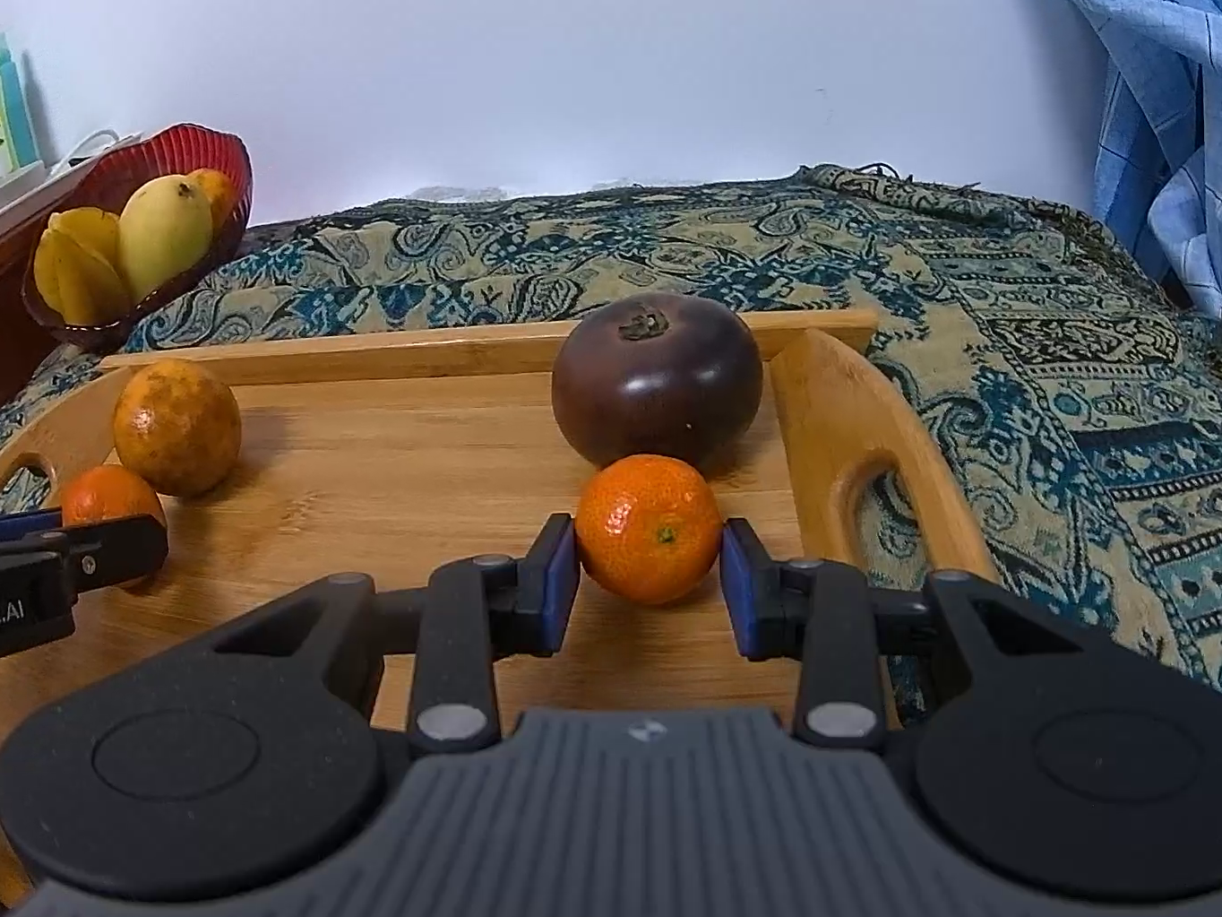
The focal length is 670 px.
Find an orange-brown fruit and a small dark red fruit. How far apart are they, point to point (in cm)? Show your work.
Orange-brown fruit: at (649, 523), depth: about 13.4 cm
Small dark red fruit: at (655, 374), depth: about 18.9 cm
Offset in the image plane: about 3.0 cm
Depth offset = 18.9 - 13.4 = 5.5 cm
Straight-line distance = sqrt(offset in the image plane^2 + depth offset^2) = sqrt(3.0^2 + 5.5^2) = 6.3 cm
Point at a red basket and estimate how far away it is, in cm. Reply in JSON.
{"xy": [187, 147], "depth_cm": 44.5}
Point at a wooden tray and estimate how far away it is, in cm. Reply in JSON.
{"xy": [396, 454], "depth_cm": 22.8}
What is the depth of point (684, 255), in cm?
37.4
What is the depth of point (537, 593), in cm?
9.9
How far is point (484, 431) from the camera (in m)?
0.235
